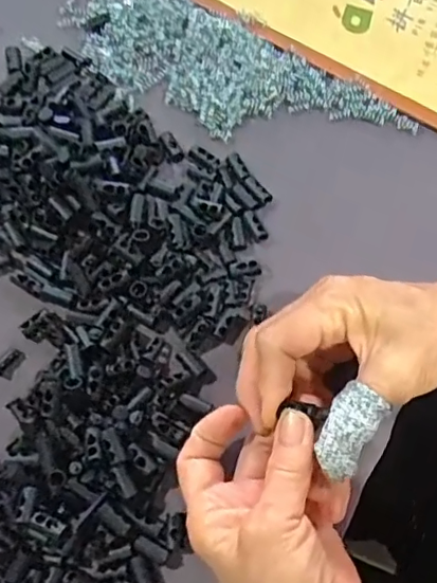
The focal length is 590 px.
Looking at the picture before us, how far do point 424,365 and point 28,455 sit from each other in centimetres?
20.4

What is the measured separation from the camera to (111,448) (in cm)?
30.1

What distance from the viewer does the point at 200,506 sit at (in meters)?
0.27

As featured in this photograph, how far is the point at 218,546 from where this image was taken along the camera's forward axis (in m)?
0.25

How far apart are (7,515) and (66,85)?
0.26 meters

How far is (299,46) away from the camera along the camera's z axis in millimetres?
398

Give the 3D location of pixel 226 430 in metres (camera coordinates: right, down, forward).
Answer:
(0.006, 0.069, 0.286)

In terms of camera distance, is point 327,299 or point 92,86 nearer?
point 327,299

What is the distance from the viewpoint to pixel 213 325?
1.098 ft

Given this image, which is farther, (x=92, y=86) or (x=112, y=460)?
(x=92, y=86)

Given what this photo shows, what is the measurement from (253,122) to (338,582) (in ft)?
0.90

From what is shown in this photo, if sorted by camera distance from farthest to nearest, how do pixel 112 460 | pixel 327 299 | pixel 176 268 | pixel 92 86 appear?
1. pixel 92 86
2. pixel 176 268
3. pixel 112 460
4. pixel 327 299

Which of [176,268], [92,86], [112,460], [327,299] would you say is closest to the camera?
[327,299]

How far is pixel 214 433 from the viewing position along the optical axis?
0.29 meters

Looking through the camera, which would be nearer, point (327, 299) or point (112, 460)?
point (327, 299)

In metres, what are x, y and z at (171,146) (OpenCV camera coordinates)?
(-0.025, -0.085, 0.378)

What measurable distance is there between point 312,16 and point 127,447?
296mm

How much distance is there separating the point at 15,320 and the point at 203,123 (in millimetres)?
163

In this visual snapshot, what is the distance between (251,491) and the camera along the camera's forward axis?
0.27 metres

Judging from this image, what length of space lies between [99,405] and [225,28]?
252 millimetres

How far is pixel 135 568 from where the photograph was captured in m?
0.29

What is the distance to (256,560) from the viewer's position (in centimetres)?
22.7

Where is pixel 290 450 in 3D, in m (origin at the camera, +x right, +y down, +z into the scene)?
(0.033, 0.072, 0.257)
